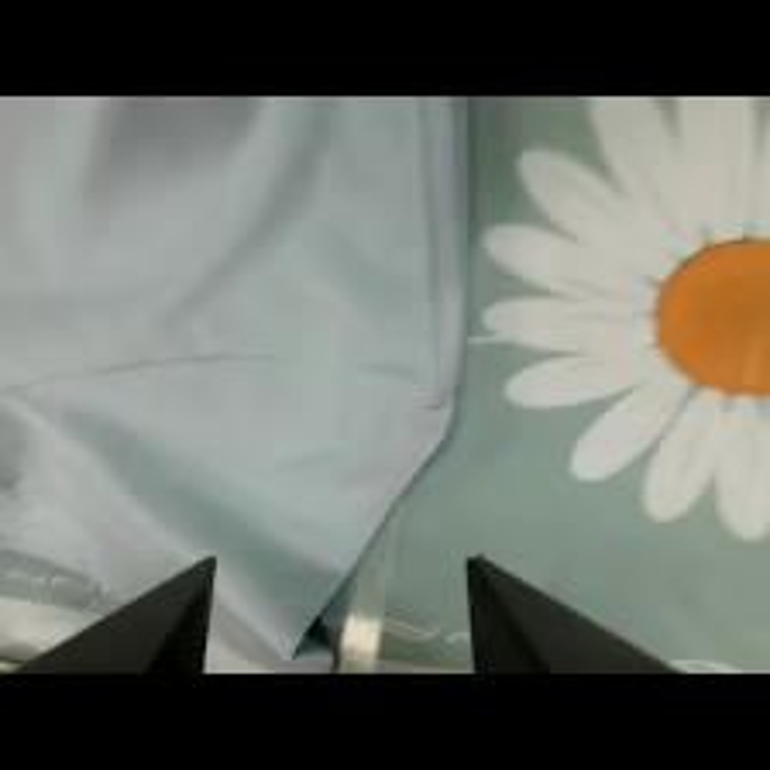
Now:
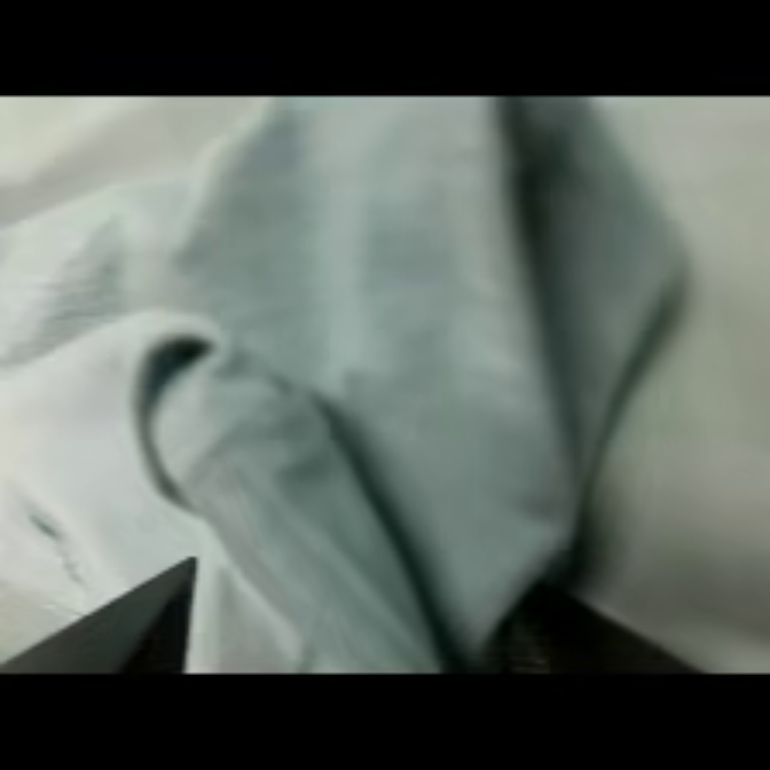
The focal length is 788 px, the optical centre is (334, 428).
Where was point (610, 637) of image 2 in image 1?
on the gripper
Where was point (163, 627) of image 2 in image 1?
on the gripper
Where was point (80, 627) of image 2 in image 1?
on the gripper
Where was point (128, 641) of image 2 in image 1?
on the gripper
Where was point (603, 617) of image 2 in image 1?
on the gripper
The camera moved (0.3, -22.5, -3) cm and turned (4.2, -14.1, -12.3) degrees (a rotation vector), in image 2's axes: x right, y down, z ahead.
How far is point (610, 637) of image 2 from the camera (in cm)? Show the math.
Match in image 1: it moves with the camera, so can't triangulate
Depth ≈ 14.5 cm
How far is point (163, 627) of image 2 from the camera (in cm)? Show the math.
Match in image 1: it moves with the camera, so can't triangulate
Depth ≈ 16.7 cm
